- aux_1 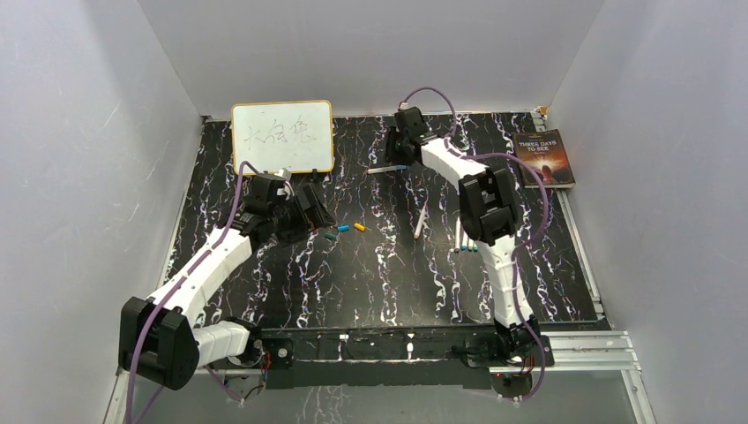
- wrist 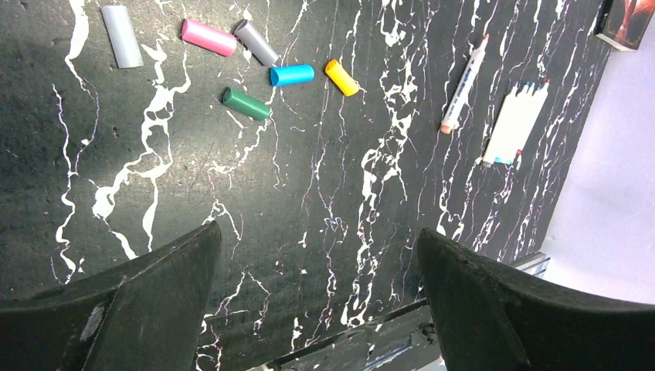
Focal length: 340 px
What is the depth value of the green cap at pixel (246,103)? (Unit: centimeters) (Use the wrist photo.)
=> Maybe 22.3 cm.
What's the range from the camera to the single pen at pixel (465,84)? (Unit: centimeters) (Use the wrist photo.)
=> Depth: 36.2 cm.
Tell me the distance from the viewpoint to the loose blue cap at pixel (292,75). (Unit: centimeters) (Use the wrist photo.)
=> It's about 23.6 cm away.
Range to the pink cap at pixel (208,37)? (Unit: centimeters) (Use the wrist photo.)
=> Somewhere near 19.8 cm.
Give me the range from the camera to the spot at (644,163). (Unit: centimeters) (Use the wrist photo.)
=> It's roughly 57.9 cm from the lens.
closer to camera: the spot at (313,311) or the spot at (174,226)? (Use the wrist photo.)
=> The spot at (174,226) is closest.
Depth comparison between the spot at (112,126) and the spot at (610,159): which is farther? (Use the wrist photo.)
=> The spot at (610,159), it's more distant.
